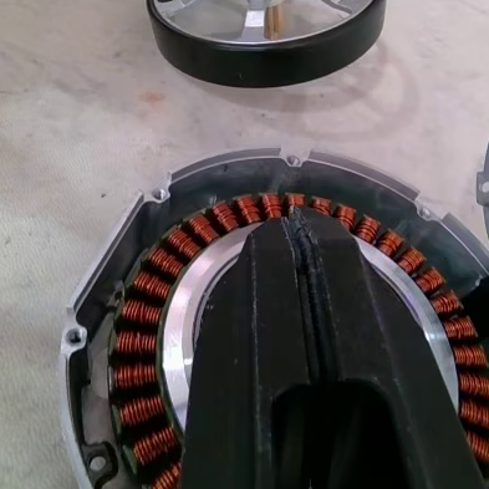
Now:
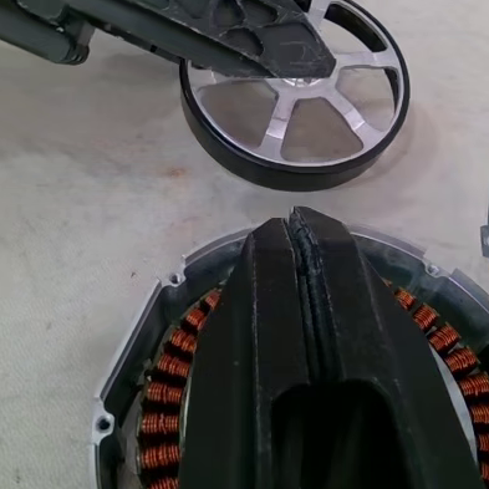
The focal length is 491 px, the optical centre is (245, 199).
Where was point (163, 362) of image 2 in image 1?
[141, 281]
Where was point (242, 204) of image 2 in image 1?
[223, 137]
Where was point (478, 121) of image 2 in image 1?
[462, 85]
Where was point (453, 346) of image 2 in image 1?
[438, 289]
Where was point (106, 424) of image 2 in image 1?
[77, 338]
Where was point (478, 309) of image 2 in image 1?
[466, 254]
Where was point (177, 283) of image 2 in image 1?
[160, 199]
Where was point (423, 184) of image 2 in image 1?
[407, 139]
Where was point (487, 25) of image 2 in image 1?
out of view
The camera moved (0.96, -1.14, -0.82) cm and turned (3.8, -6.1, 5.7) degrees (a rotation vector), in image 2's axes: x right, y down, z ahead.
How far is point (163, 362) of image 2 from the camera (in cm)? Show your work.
In image 1: (141, 281)
Lens distortion: small
Without the rotation = (141, 281) rotated by (-3.8, 6.1, -5.7) degrees = (204, 321)
Shift in x = 204 − 163 = 41 px
Pixels from centre = 204 − 245 = -41 px
Depth = (focal length × move right − pixels from centre × move ahead) / shift = (491 × 0.96 − (-41) × (-0.82)) / 41 = (471.36 − 33.62) / 41 = 437.74 / 41 = 10.7 cm
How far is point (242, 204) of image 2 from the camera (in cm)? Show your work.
In image 1: (223, 137)
Lens distortion: small
Without the rotation = (223, 137) rotated by (-3.8, 6.1, -5.7) degrees = (271, 170)
Shift in y = 170 − 204 = -34 px
Pixels from centre = 170 − 199 = -29 px
Depth = (focal length × move down − pixels from centre × move ahead) / shift = (491 × (-1.14) − (-29) × (-0.82)) / (-34) = (-559.74 − 23.78) / (-34) = -583.52 / (-34) = 17.2 cm
